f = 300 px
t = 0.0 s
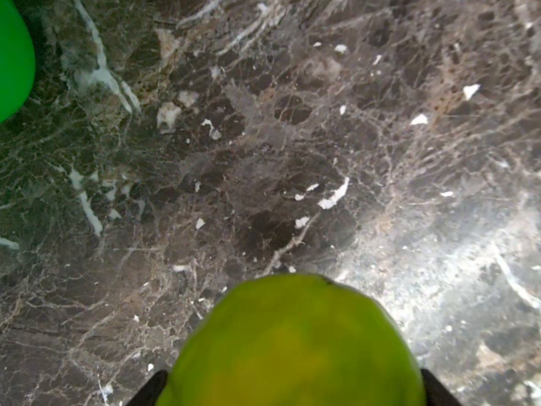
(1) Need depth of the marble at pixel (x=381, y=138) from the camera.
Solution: Roughly 16.1 cm
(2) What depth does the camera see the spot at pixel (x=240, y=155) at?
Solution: Roughly 17.3 cm
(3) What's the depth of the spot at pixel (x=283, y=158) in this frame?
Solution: Roughly 17.0 cm
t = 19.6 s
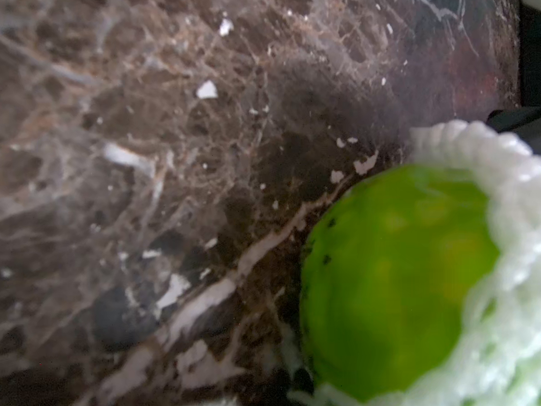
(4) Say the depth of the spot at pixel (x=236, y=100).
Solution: Roughly 9.3 cm
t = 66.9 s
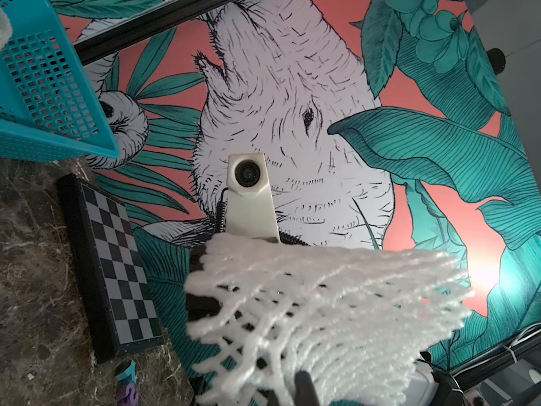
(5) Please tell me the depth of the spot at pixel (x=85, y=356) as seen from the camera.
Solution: Roughly 41.4 cm
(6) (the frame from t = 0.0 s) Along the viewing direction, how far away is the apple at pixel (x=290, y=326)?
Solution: Roughly 6.9 cm
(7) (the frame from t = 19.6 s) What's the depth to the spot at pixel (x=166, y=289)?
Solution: Roughly 7.6 cm
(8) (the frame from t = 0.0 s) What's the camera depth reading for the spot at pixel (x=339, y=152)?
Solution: Roughly 16.5 cm
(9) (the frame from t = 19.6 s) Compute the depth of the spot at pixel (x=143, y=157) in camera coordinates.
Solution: Roughly 7.5 cm
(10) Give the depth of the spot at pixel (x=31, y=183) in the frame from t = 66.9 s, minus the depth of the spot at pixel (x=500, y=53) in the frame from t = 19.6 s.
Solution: 16.3 cm
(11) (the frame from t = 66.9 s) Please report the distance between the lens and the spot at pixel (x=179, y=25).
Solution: Roughly 72.9 cm
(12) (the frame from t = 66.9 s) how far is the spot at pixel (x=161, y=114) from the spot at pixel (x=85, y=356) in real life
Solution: Roughly 48.8 cm
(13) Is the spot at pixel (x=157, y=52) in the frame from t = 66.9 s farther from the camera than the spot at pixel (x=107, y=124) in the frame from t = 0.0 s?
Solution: Yes
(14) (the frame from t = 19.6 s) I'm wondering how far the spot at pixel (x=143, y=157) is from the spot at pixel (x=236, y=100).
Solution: Roughly 3.3 cm
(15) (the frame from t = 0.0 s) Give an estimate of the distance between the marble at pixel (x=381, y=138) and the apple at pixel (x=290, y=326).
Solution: Roughly 12.3 cm
